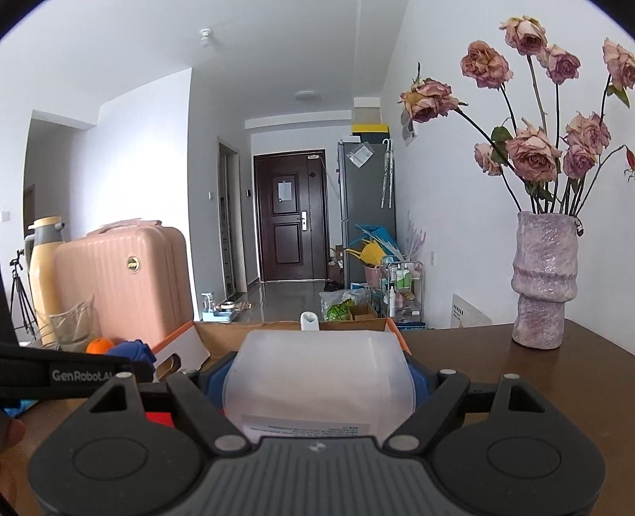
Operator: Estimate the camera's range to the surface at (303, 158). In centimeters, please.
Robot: Around 446.4 cm.
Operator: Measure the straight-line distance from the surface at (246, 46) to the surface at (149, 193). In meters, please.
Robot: Around 1.731 m, point to point.
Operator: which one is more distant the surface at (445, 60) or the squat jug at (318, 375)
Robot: The more distant is the surface at (445, 60).
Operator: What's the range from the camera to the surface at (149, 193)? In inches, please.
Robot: It's roughly 99.2 in from the lens.
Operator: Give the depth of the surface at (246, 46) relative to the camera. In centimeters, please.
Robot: Roughly 201.2 cm.
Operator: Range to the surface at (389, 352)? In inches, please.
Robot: The depth is 5.0 in.
